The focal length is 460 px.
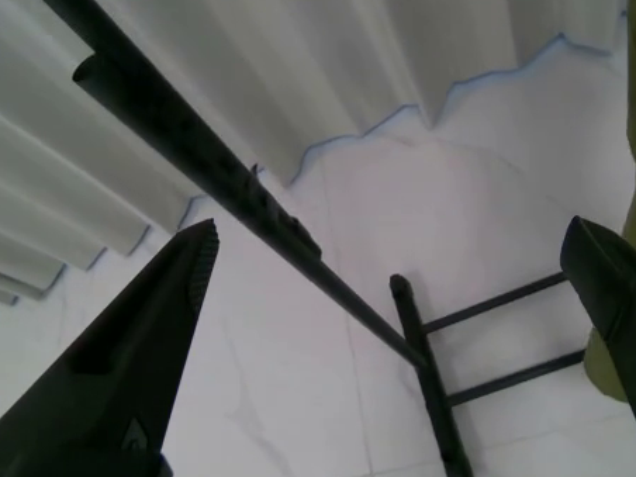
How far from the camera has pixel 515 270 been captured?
0.845 m

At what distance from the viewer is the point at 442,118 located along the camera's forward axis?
43.69 inches

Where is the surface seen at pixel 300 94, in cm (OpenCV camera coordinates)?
(-4.2, -34.3, 110.4)

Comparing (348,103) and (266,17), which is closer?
(266,17)

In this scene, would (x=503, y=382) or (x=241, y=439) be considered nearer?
(x=503, y=382)

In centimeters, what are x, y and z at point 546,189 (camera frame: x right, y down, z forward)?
(46.1, -10.0, 89.4)

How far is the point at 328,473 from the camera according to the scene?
82.6 cm

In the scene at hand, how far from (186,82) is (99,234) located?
0.571 m

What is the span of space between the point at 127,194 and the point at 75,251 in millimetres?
326

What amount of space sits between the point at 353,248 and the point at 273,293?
0.217 m

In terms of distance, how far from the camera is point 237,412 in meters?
0.972

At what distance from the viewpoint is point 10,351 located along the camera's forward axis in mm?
1429

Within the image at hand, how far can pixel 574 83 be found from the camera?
3.228ft

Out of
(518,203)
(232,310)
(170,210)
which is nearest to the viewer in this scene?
(518,203)

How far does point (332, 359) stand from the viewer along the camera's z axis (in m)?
0.931

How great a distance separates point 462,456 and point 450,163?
2.031ft

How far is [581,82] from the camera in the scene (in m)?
0.976

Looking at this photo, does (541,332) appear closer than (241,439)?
Yes

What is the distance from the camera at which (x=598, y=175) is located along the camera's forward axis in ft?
2.806

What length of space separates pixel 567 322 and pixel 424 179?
446 mm

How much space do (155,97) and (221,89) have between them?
74.1 cm

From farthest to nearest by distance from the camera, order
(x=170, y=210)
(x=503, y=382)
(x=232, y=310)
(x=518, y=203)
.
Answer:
(x=170, y=210) → (x=232, y=310) → (x=518, y=203) → (x=503, y=382)

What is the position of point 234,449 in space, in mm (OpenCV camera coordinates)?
(-170, 431, 937)
